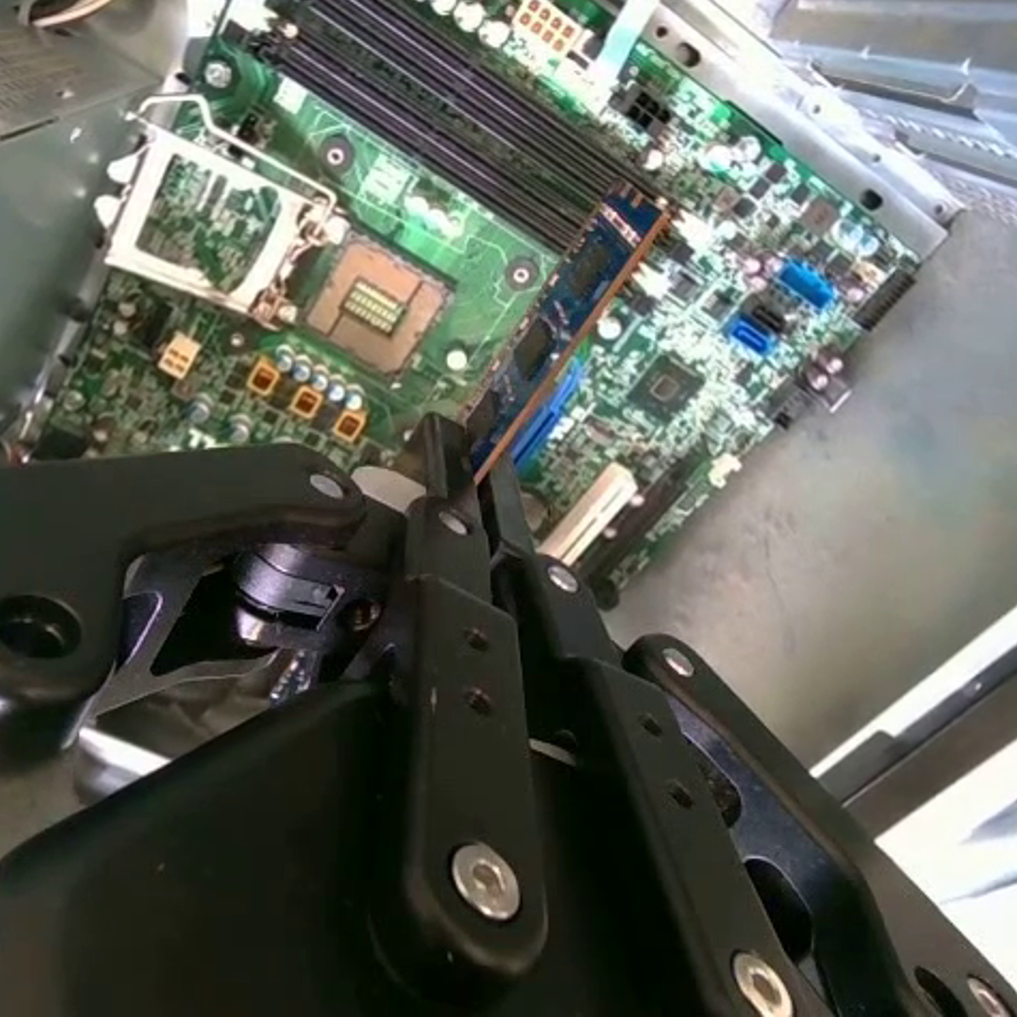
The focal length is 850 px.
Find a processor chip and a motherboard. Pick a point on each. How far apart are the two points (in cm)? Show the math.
Processor chip: pixel (375, 305), depth: about 30.5 cm
Motherboard: pixel (371, 183), depth: about 28.5 cm
Gap across the image: about 3.6 cm
Depth gap = 30.5 - 28.5 = 2.0 cm
Straight-line distance = sqrt(gap across the image^2 + depth gap^2) = sqrt(3.6^2 + 2.0^2) = 4.1 cm
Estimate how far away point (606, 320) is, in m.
0.308
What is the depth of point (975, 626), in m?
0.221
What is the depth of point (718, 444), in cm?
33.5
